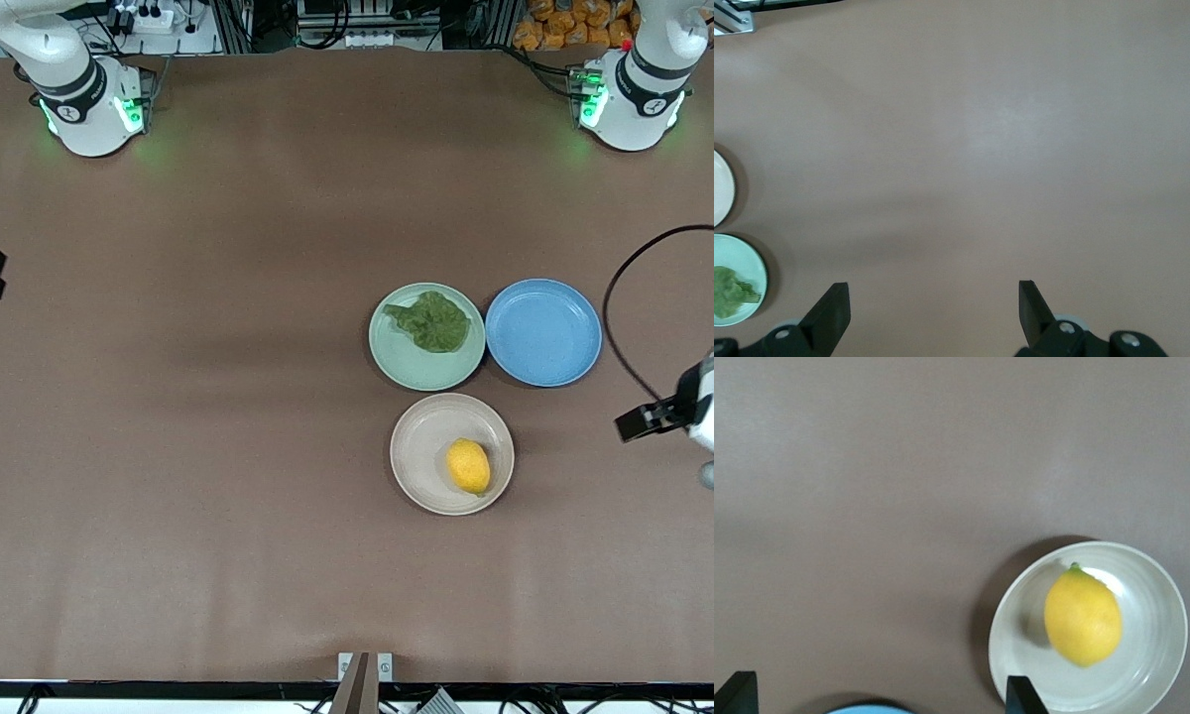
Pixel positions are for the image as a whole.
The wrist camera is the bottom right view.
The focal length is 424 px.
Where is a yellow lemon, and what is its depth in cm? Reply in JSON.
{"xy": [1083, 616], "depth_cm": 35.9}
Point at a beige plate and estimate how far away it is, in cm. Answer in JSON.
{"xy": [1154, 646], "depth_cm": 42.1}
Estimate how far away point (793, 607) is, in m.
0.40
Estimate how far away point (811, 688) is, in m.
0.42
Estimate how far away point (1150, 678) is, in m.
0.42
